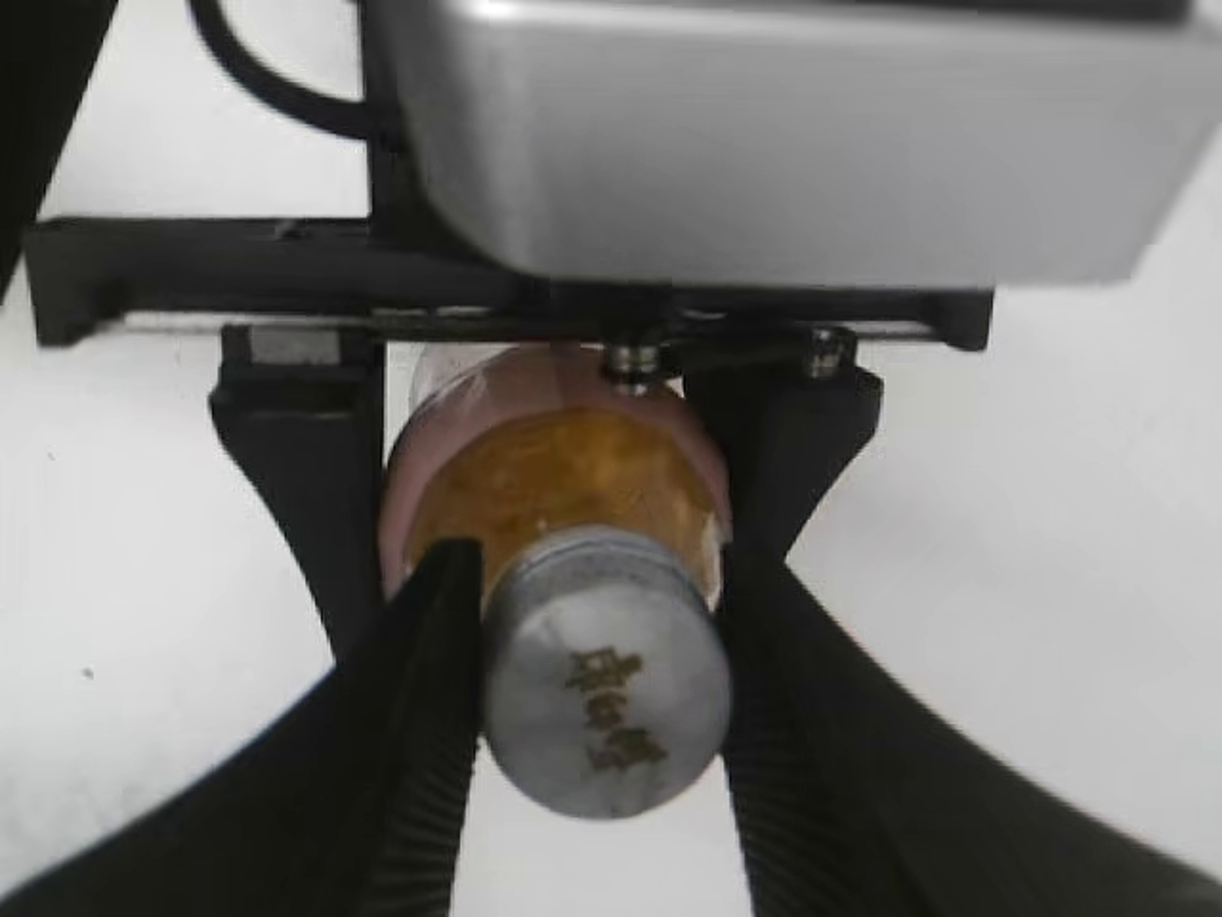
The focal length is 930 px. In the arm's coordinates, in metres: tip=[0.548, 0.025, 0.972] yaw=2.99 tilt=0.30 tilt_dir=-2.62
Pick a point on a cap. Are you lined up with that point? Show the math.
Cap: at (606, 698)
Going straight down, the gripper lands at: (606, 619)
Offset right in the image ~ -0.006 m
Offset up in the image ~ 0.002 m
Image right, in the arm's axes = (cos(yaw), sin(yaw)) = (cos(2.99), sin(2.99)) = (-0.989, 0.151)
Image up, in the arm's axes = (-sin(yaw), cos(yaw)) = (-0.151, -0.989)
Move = offset right * image right + offset up * image up = -0.006 * (-0.989, 0.151) + 0.002 * (-0.151, -0.989) = (0.006, -0.003) m
Target = tip + move = (0.548, 0.025) + (0.006, -0.003) = (0.554, 0.022) m
Distance to move = sqrt(0.006**2 + (-0.003)**2) = 0.007 m
Lined up (within 0.02 m)? 0.007 < 0.02, so yes
